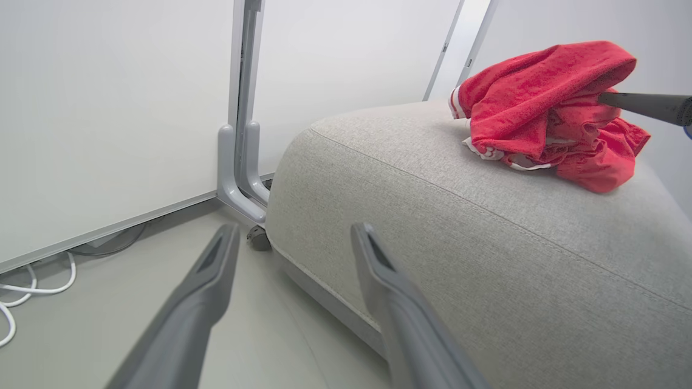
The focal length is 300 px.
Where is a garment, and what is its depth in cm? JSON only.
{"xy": [543, 126], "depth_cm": 32.3}
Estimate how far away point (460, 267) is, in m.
0.316
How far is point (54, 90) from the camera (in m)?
0.402
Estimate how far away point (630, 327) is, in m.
0.237
